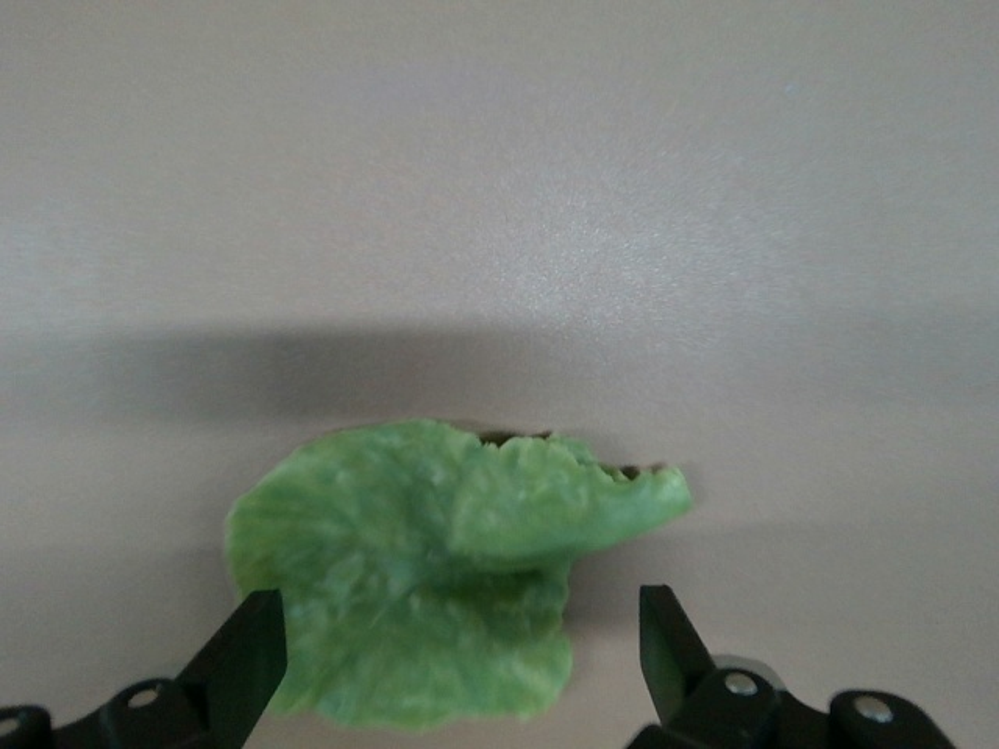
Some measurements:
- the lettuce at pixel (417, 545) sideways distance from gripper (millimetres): left 14
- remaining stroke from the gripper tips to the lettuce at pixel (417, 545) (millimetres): 12
